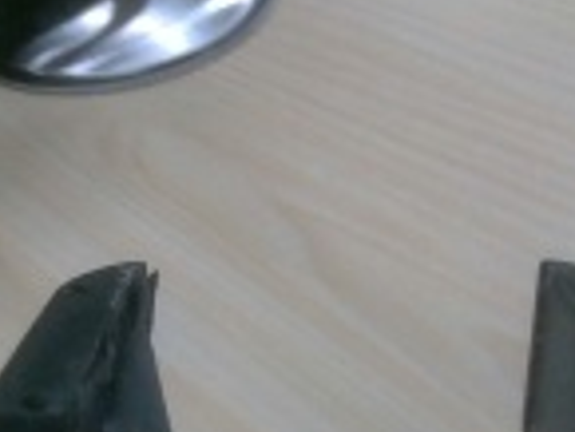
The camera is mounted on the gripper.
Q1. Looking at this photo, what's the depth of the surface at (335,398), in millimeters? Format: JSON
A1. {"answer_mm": 234}

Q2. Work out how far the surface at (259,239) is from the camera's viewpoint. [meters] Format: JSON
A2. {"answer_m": 0.28}

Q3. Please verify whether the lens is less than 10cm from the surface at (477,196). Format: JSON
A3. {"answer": false}

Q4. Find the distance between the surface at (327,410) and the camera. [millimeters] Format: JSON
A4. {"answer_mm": 231}

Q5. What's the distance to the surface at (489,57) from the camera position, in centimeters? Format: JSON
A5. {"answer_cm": 34}

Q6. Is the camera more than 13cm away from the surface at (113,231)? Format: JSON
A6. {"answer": true}

